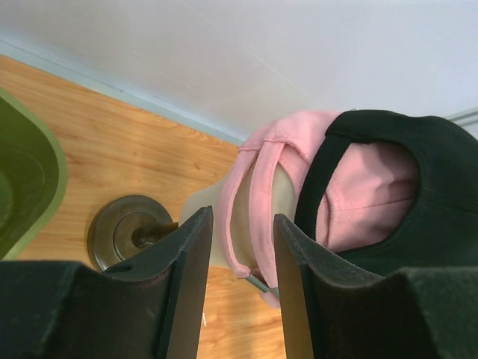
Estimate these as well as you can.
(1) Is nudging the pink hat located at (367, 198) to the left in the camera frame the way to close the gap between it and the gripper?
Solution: yes
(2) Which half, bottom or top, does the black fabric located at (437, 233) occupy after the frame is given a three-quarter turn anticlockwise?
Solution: bottom
